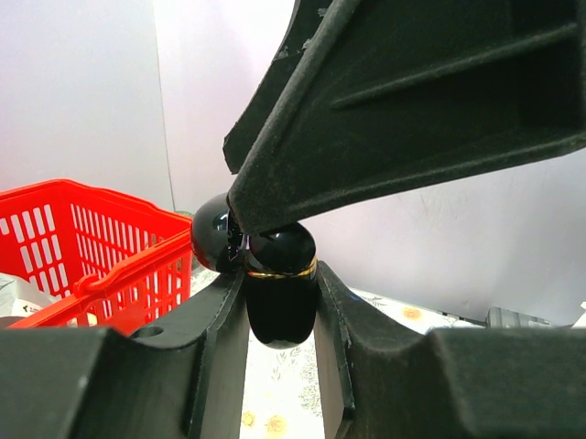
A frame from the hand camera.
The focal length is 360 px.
Of point (461, 80) and point (60, 251), the one with the larger depth is point (60, 251).
Point (172, 199) has a depth from the camera of 92 cm.
Along the camera's viewing axis, point (184, 112) is 80 cm out.
